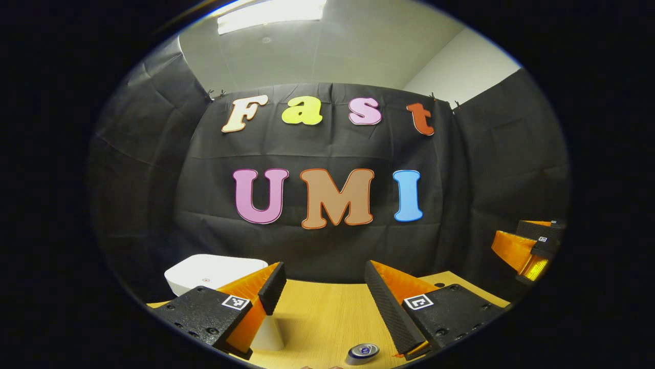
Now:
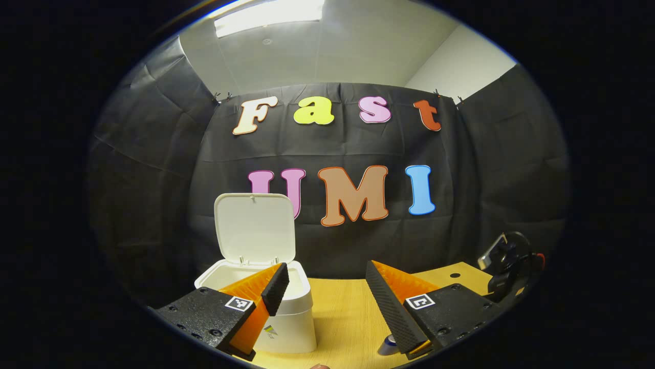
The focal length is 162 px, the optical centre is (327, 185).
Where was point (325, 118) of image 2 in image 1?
[313, 118]
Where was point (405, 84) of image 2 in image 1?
[402, 86]
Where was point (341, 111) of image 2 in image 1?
[330, 112]
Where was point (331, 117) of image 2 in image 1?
[320, 117]
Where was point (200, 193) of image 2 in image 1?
[187, 189]
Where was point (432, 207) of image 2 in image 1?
[419, 214]
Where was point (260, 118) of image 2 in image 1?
[249, 116]
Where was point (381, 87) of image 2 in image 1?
[376, 89]
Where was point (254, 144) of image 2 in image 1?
[241, 142]
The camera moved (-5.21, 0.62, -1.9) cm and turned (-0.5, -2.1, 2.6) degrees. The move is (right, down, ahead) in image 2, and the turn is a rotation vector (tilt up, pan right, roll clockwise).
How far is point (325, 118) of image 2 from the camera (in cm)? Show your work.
Match in image 1: (313, 118)
Lens distortion: too large to triangulate
Depth by eye ≈ 83.7 cm
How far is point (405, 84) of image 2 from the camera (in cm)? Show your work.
Match in image 1: (402, 86)
Lens distortion: too large to triangulate
Depth by eye ≈ 162.5 cm
